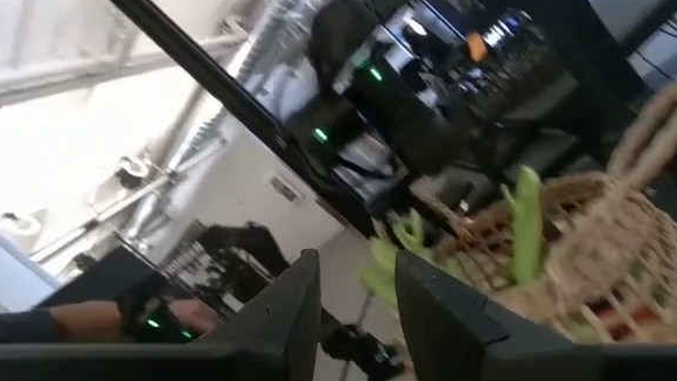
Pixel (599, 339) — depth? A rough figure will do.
I'd say 0.28 meters.
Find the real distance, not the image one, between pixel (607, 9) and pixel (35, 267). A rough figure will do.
Around 3.17 meters, point to point.
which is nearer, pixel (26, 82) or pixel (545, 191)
Pixel (545, 191) is the nearer one.
